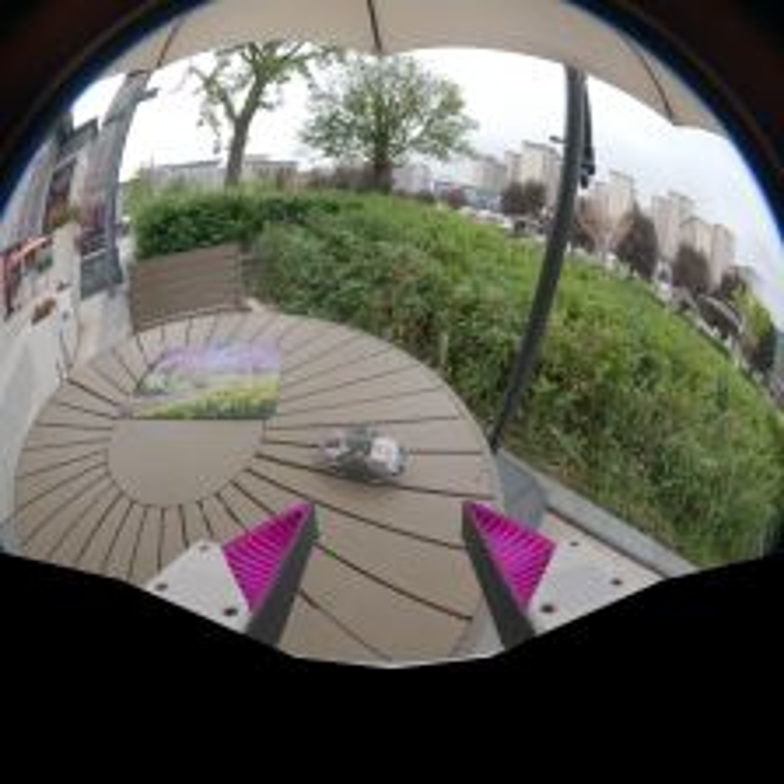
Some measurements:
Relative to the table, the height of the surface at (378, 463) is 0.03 meters.
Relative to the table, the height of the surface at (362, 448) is 0.03 meters.
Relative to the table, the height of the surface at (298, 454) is 0.00 meters.
